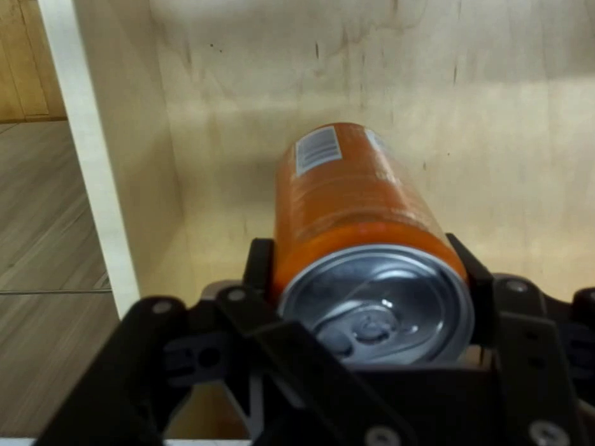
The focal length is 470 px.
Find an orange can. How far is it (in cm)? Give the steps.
Location: (368, 282)
Opposite edges: (275, 243), (448, 243)
Apparent span = 448 - 275 = 173 px
Physical span: about 5.0 cm
Distance = focal length * physical span / apparent span = 470 * 5.0 / 173 = 13.6 cm
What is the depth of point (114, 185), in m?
0.208
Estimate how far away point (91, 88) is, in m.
0.191
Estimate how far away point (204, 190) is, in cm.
28.9
